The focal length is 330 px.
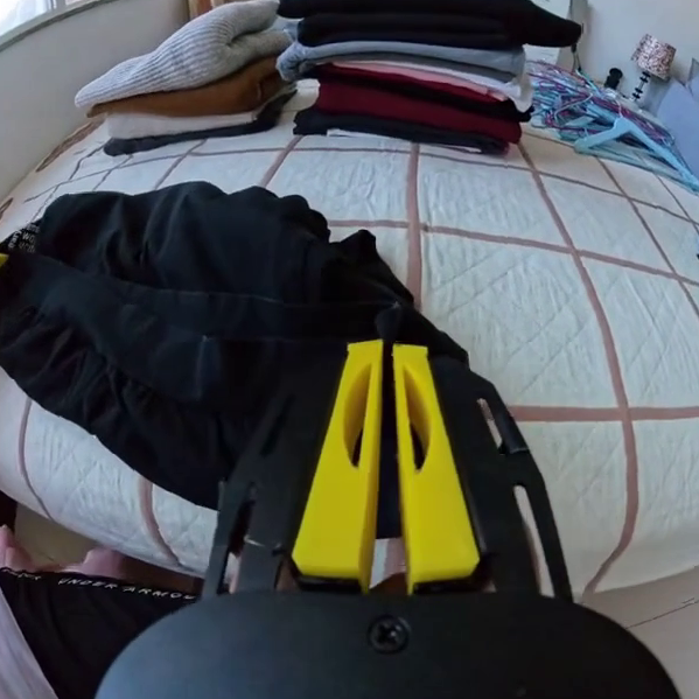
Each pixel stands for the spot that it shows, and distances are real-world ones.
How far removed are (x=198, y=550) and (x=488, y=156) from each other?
22.13 inches

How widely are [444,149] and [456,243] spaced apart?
224 mm

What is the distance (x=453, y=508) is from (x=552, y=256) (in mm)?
315

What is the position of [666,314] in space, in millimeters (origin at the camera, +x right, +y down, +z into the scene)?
(334, -50, 245)

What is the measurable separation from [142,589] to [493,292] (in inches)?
15.92

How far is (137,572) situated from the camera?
24.0cm

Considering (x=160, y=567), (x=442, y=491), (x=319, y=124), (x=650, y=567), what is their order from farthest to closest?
(x=319, y=124)
(x=160, y=567)
(x=650, y=567)
(x=442, y=491)

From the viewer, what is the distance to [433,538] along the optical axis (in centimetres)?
5.9

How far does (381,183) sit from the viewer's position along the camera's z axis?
0.359m

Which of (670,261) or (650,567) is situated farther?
(670,261)

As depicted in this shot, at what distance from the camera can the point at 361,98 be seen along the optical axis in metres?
0.389

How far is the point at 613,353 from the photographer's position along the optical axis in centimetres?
22.2

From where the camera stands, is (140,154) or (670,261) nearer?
(670,261)

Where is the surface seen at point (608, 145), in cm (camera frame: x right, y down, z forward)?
(52.9, -46.5, 49.1)

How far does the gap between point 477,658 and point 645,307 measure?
369 millimetres

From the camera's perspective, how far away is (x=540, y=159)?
420 millimetres

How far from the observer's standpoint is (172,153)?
0.460m

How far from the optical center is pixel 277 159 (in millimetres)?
409

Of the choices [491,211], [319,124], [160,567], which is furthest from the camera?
[319,124]

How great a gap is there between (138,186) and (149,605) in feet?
1.709

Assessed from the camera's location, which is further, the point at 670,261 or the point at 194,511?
the point at 670,261

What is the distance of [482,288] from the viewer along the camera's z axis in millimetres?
261

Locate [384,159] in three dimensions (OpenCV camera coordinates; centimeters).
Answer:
(3.9, -25.0, 39.5)
